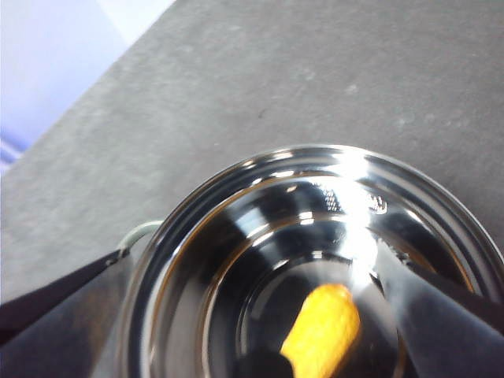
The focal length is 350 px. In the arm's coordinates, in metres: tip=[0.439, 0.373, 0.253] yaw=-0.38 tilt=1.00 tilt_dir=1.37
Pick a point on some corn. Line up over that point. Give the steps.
Corn: pixel (321, 331)
Spot straight below the gripper: (309, 336)
Gap right in the image: about 0.009 m
Gap up in the image: about 0.002 m
Image right, in the arm's axes = (cos(yaw), sin(yaw)) = (cos(-0.38), sin(-0.38)) = (0.929, -0.371)
Image up, in the arm's axes = (-sin(yaw), cos(yaw)) = (0.371, 0.929)
Move = gap right * image right + gap up * image up = 0.009 * (0.929, -0.371) + 0.002 * (0.371, 0.929) = (0.009, -0.001) m
New position = tip + move = (0.439, 0.373) + (0.009, -0.001) = (0.448, 0.372) m
Distance to move = sqrt(0.009^2 + (-0.001)^2) = 0.009 m
Lined up already (within 0.02 m)? 0.009 < 0.02, so yes
